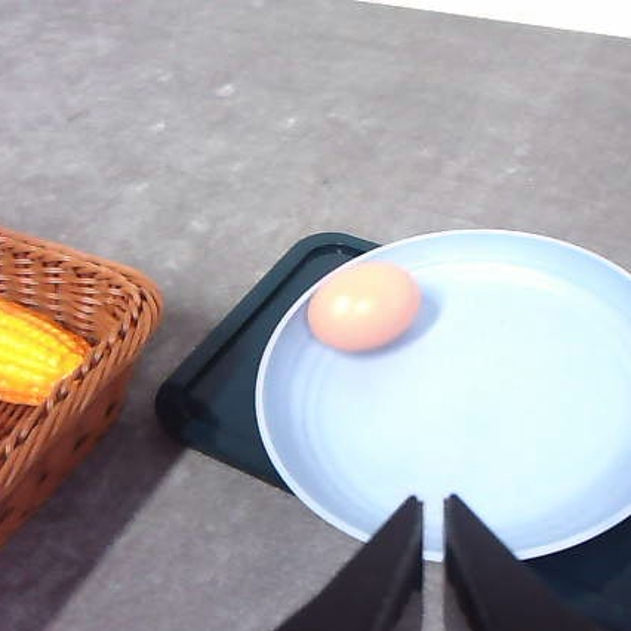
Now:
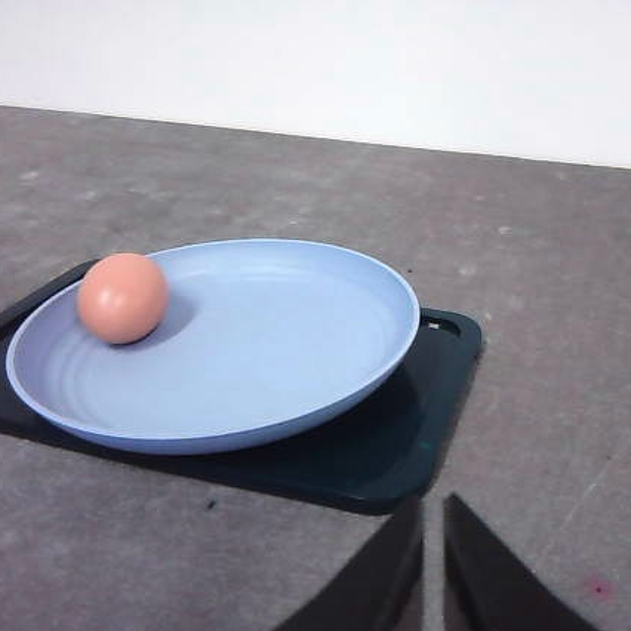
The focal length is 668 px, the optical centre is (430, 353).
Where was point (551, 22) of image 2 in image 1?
out of view
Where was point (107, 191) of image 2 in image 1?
[307, 117]
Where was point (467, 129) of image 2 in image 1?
out of view
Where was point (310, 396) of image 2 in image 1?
[562, 467]
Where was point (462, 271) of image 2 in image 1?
out of view
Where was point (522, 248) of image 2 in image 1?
out of view
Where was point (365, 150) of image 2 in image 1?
[584, 45]
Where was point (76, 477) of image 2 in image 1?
[331, 548]
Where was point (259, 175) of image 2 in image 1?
[466, 91]
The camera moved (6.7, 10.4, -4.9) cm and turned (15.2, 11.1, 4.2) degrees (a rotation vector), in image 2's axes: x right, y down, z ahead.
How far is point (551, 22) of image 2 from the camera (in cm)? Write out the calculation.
Same point in image 1: out of view, so can't triangulate
Depth by eye ≈ 62.3 cm
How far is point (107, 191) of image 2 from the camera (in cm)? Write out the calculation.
Same point in image 1: (307, 117)
Lens distortion: small
Corrected for the turn = (307, 117) rotated by (-15.2, -11.1, -4.2) degrees = (166, 310)
Disparity in y = 310 − 191 = 119 px
Pixels from centre = 310 − 353 = -43 px
Depth = (focal length × move down − pixels from centre × move ahead) / disparity = (668 × 10.4 − (-43) × (-4.9)) / 119 = (6947.2 − 210.7) / 119 = 6736.5 / 119 = 56.6 cm
